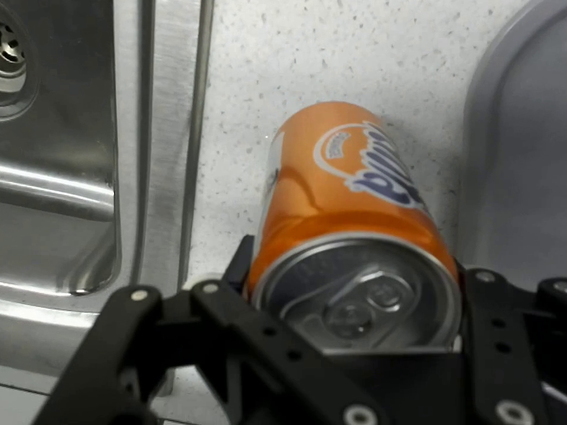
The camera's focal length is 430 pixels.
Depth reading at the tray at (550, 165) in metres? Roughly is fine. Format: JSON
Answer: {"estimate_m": 0.24}
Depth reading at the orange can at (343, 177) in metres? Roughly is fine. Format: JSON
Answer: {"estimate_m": 0.14}
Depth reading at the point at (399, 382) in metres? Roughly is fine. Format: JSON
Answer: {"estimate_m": 0.09}
